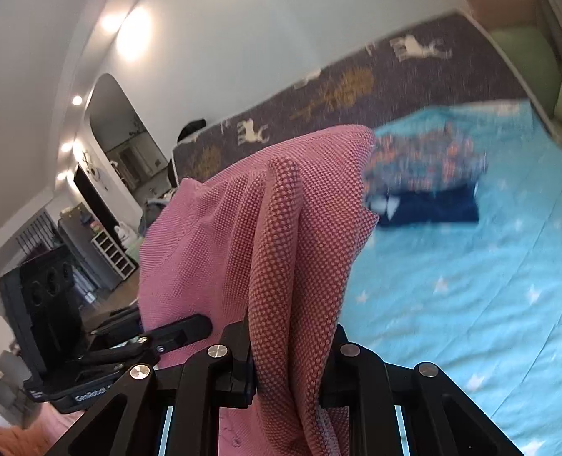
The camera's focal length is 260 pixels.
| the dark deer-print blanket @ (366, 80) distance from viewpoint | 87.3 centimetres |
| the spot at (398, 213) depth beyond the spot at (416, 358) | 17.7 centimetres |
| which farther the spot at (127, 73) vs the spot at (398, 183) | the spot at (127, 73) |
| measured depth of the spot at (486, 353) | 16.4 centimetres |
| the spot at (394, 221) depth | 38.3 centimetres |
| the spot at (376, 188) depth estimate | 39.6 centimetres |
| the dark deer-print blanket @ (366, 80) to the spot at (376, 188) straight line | 74.0 centimetres |
